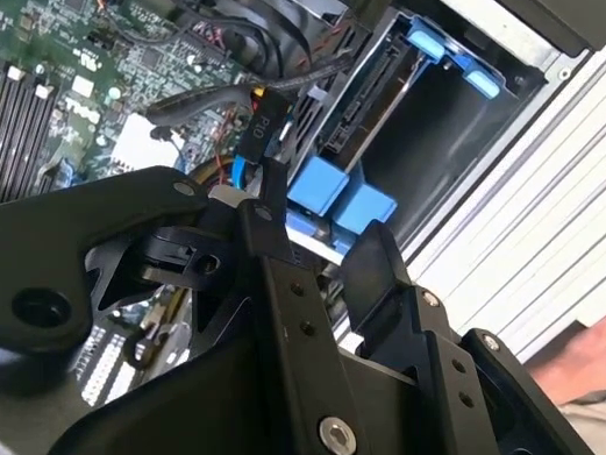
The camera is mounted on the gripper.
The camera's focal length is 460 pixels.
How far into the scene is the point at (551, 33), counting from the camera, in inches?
about 7.0 in

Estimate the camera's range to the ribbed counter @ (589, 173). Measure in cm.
about 37.8 cm

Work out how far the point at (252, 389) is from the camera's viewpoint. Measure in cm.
about 7.6 cm

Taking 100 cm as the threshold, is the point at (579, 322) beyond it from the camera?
no

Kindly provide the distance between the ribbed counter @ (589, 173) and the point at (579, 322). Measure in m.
about 0.315 m

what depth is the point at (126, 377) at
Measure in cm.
about 43.4 cm

